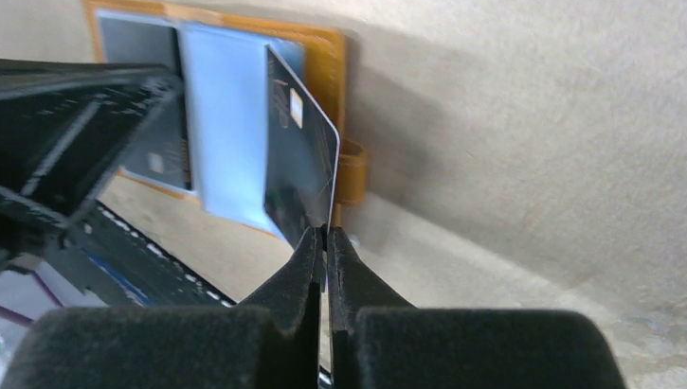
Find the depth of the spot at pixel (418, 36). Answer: 13.5 centimeters
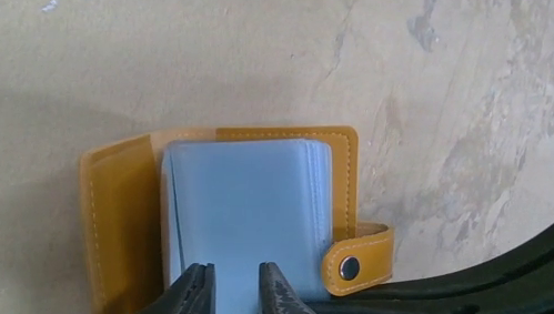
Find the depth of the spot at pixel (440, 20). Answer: 33.2 centimeters
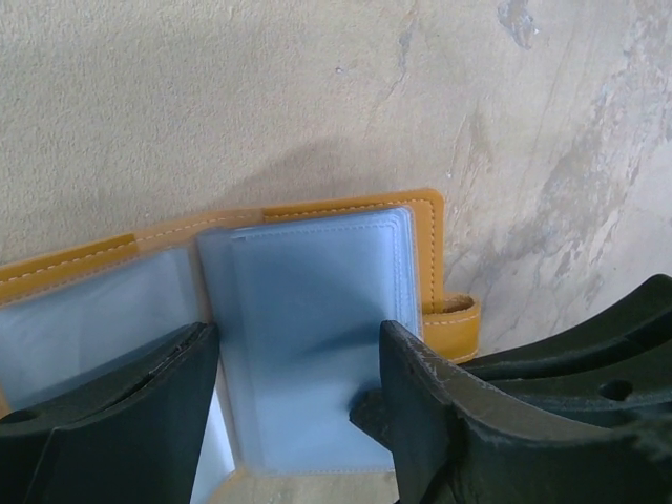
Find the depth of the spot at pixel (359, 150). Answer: 17.9 centimeters
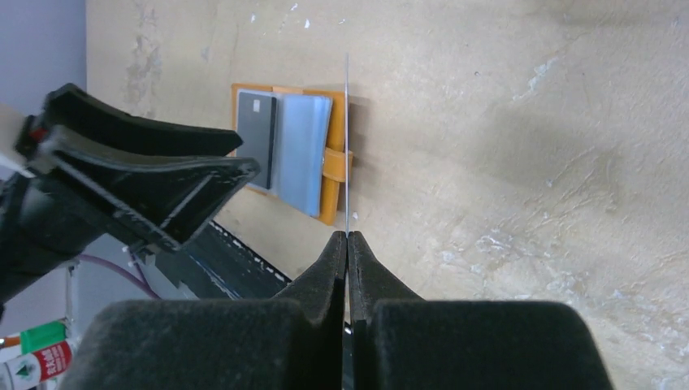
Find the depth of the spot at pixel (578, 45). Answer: 18.6 centimeters
